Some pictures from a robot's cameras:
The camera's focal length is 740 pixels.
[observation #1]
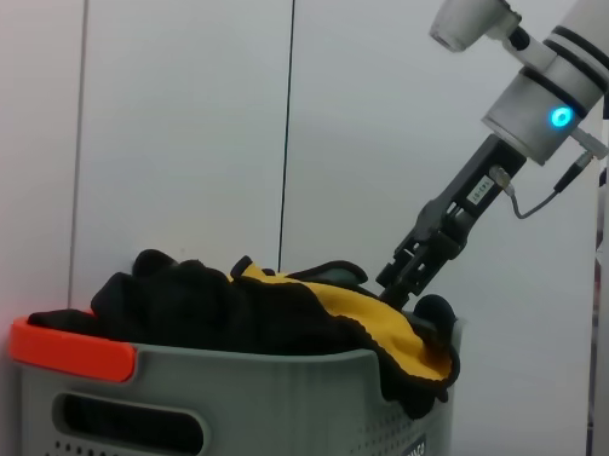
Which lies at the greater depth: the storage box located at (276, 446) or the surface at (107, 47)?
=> the surface at (107, 47)
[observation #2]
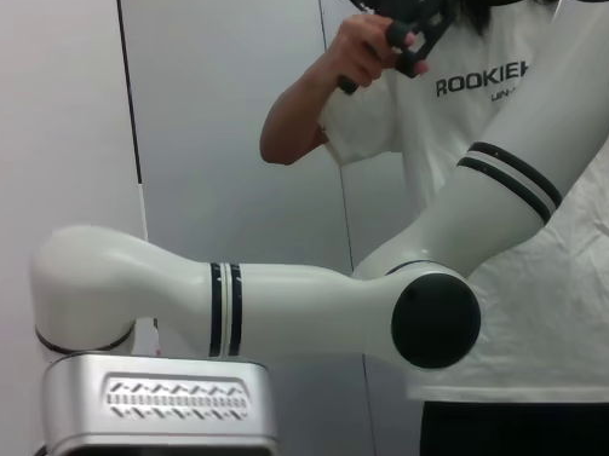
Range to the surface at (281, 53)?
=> approximately 58.0 in
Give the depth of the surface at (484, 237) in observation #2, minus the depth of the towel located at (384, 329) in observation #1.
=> 4.2 in
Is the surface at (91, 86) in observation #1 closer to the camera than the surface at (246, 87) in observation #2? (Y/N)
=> Y
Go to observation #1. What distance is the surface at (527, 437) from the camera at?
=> approximately 35.3 in
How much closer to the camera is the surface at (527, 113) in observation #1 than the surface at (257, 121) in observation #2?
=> 34.0 in
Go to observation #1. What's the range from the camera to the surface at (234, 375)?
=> approximately 16.6 in
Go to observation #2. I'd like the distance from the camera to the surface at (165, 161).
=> approximately 55.3 in
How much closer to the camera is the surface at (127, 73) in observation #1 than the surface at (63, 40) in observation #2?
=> 7.8 in
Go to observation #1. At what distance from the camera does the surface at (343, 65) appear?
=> approximately 37.7 in
